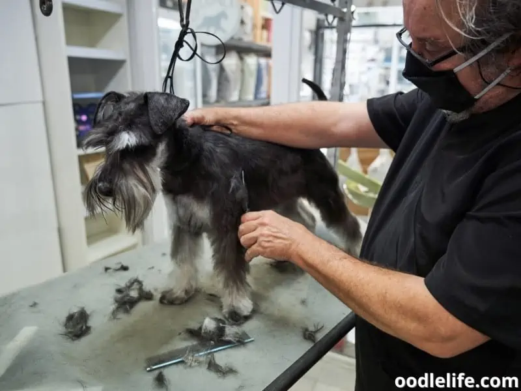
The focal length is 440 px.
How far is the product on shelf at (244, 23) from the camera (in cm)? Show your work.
Opposite edges: (245, 1), (237, 39)
Real size ≈ 30.1 cm
Size in pixels = √((245 − 237)² + (39 − 1)²) = 39 px
Distance = focal length × real size / size in pixels = 440 × 30.1 / 39 = 339.6 cm
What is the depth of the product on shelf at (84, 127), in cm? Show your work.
Opposite edges: (80, 102), (80, 147)
Real size ≈ 22.9 cm
Size in pixels = 147 − 102 = 45 px
Distance = focal length × real size / size in pixels = 440 × 22.9 / 45 = 223.9 cm
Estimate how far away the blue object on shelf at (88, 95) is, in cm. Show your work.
Opposite edges: (72, 95), (103, 95)
Real size ≈ 16.3 cm
Size in pixels = 103 − 72 = 31 px
Distance = focal length × real size / size in pixels = 440 × 16.3 / 31 = 231.4 cm
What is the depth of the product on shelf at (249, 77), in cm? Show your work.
Opposite edges: (250, 54), (247, 101)
Real size ≈ 38.7 cm
Size in pixels = √((250 − 247)² + (101 − 54)²) = 47 px
Distance = focal length × real size / size in pixels = 440 × 38.7 / 47 = 362.3 cm
